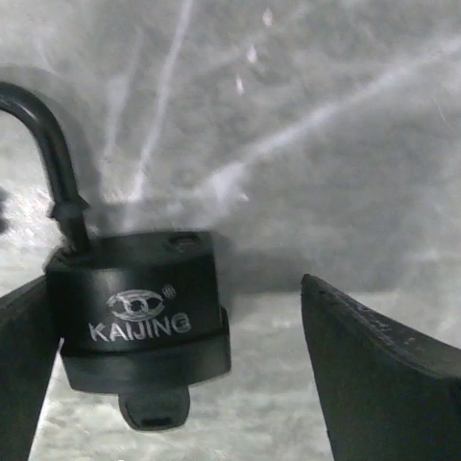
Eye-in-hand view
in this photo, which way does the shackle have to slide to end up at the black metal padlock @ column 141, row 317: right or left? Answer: right
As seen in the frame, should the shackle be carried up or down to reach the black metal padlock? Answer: down
